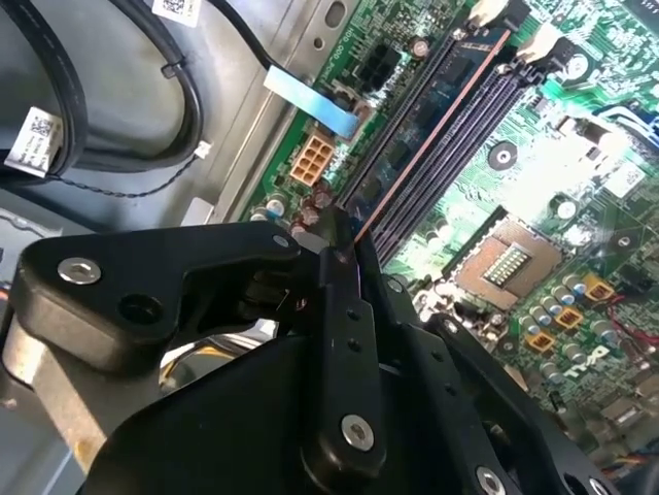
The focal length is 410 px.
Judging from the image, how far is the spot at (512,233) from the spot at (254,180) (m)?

0.118 m

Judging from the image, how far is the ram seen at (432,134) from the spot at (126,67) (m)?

0.127 m

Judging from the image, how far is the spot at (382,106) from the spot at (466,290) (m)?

0.098 m

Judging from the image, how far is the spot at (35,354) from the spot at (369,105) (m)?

0.126 m

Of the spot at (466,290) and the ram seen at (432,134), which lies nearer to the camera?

the ram seen at (432,134)

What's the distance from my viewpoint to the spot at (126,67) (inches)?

6.5 in

